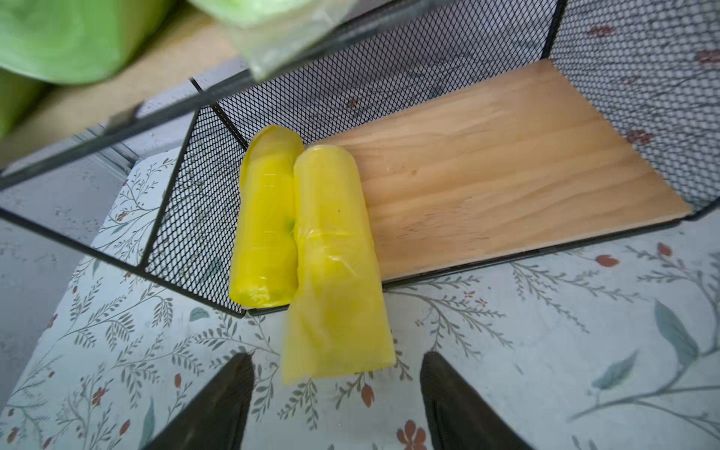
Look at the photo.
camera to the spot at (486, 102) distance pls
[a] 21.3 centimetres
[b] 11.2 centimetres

a

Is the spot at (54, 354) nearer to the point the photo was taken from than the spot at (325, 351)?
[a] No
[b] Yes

a

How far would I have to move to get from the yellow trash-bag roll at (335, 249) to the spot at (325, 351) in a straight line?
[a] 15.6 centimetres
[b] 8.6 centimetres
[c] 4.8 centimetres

c

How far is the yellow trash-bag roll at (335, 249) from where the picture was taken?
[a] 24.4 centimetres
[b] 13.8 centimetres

b

